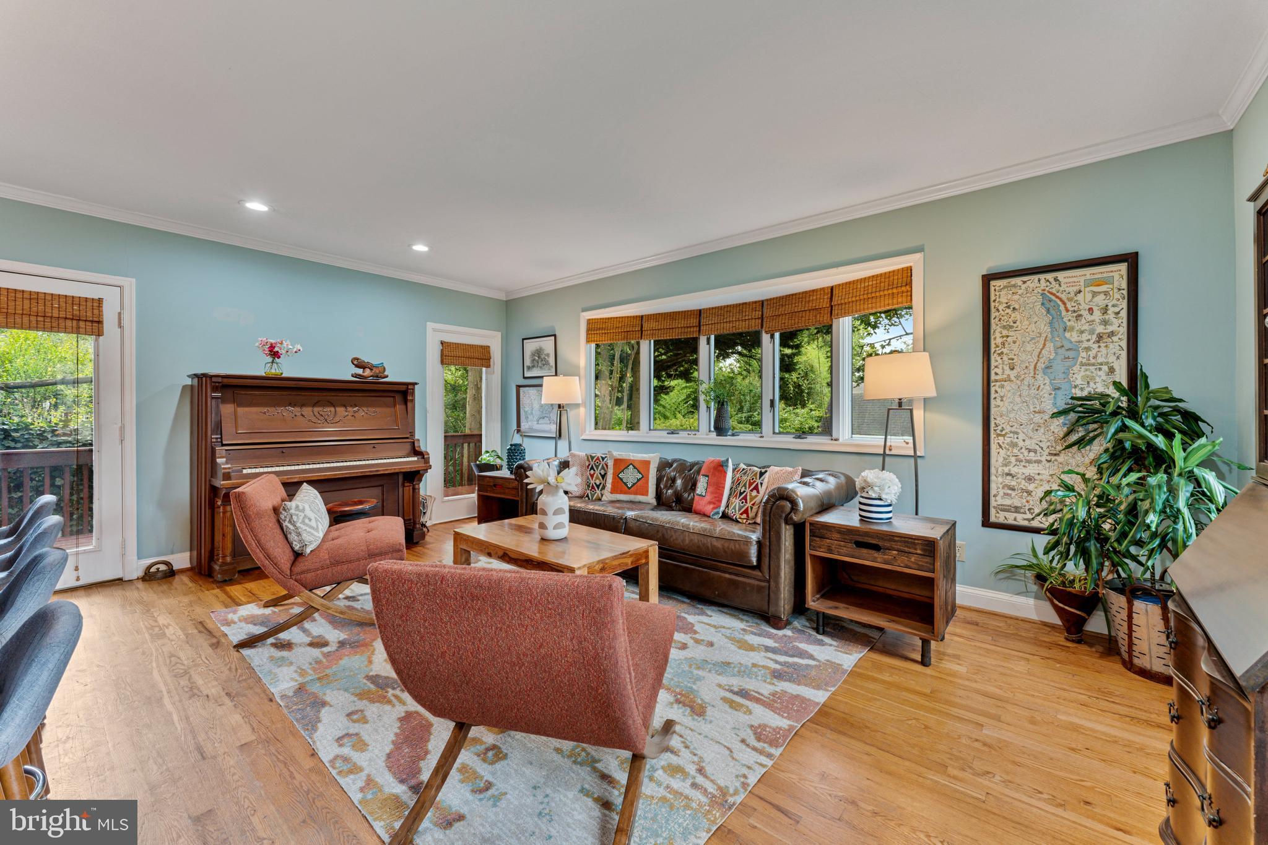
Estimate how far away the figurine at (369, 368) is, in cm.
435.3
